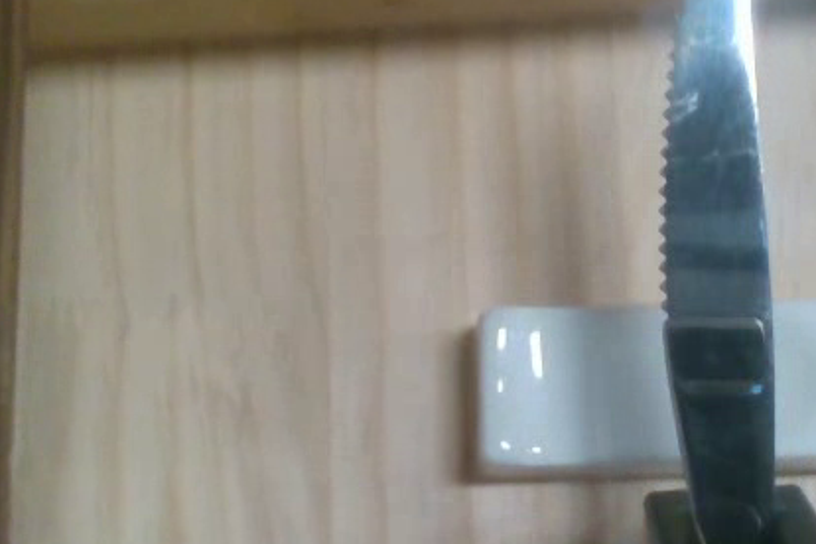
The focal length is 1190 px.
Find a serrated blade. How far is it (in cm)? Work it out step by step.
Pixel: (716, 263)
Edges: (666, 242), (766, 238)
Size in pixels = √((766 - 666)² + (242 - 238)²) = 100 px
Real size ≈ 1.4 cm
Depth = focal length · real size / size in pixels = 1190 · 1.4 / 100 = 16.7 cm
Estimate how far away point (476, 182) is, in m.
0.250
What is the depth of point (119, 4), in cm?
23.9
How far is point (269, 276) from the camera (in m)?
0.247
